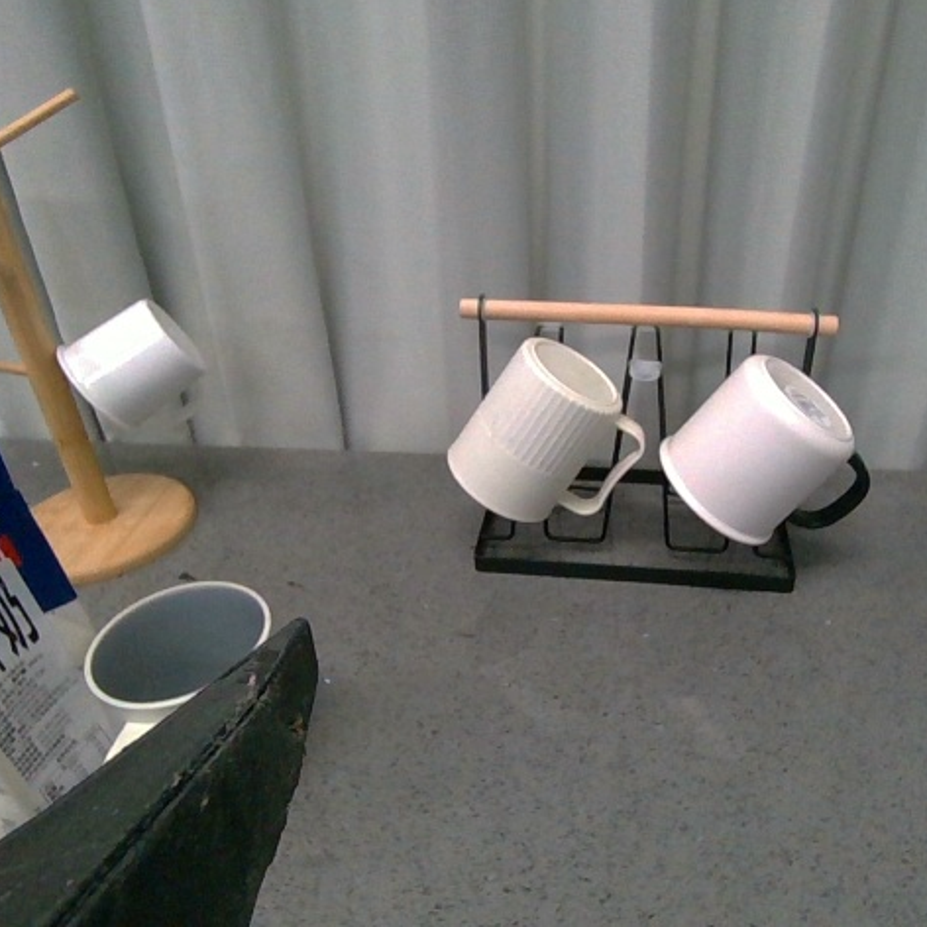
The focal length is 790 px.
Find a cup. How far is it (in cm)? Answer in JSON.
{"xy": [548, 411], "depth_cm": 47.0}
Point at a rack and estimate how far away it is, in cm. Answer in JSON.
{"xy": [645, 539], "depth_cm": 58.7}
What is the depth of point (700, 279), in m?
0.654
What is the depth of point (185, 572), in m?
0.554
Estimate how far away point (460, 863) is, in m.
0.369
